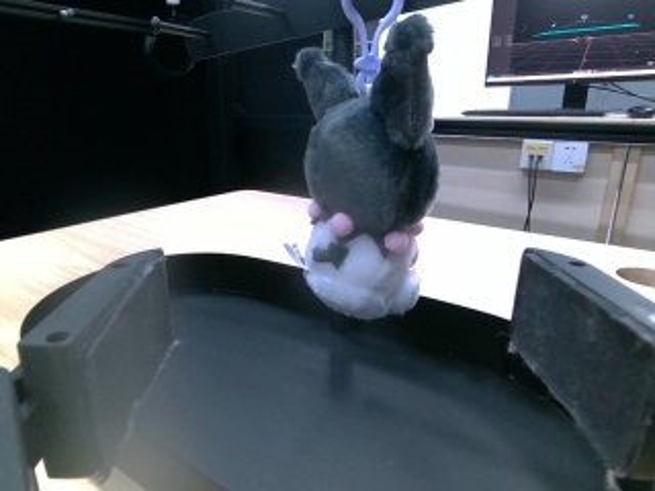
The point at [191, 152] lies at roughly 53 inches from the camera.
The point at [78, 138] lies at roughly 40 inches from the camera.
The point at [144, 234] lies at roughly 19 inches from the camera.
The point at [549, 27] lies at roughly 60 inches from the camera.
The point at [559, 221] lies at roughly 53 inches from the camera.
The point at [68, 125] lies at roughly 39 inches from the camera.
